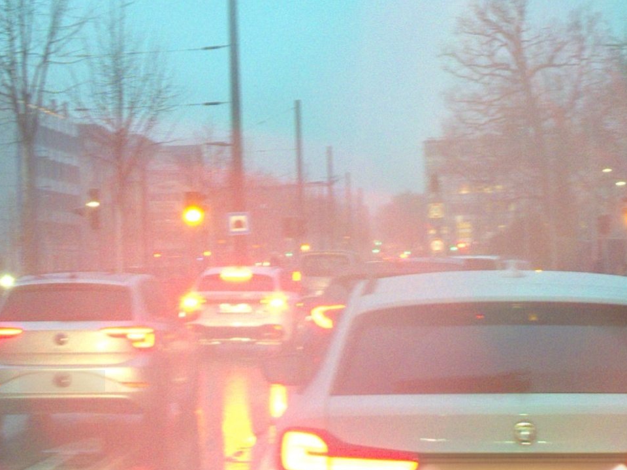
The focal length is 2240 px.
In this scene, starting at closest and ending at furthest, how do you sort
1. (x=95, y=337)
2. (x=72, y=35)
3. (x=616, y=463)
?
1. (x=616, y=463)
2. (x=95, y=337)
3. (x=72, y=35)

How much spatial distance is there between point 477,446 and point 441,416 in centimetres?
15

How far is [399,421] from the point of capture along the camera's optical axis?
282 inches

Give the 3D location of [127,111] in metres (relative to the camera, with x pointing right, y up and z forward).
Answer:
(-3.60, 2.36, 43.42)

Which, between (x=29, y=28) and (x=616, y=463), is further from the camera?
(x=29, y=28)

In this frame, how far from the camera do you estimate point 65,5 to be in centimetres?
3359

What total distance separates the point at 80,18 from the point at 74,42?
527mm

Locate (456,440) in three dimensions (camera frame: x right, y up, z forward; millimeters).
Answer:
(458, -650, 7115)

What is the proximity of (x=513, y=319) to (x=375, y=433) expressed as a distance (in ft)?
1.91

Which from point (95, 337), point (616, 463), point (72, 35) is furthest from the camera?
point (72, 35)

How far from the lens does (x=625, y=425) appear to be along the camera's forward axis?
23.3 feet

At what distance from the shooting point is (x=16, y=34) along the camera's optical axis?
33.7 metres

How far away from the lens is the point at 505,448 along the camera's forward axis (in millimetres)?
7091

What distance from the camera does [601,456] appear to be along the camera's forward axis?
7.09 metres

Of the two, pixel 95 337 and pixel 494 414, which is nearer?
pixel 494 414

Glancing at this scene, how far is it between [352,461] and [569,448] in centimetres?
70

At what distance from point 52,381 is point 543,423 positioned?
493 inches

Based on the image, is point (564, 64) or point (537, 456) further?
point (564, 64)

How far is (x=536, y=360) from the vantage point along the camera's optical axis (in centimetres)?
717

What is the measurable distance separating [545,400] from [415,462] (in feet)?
1.52

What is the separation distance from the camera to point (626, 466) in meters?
7.11

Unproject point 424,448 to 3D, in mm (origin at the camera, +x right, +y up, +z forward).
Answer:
(356, -679, 7138)

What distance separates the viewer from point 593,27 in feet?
114
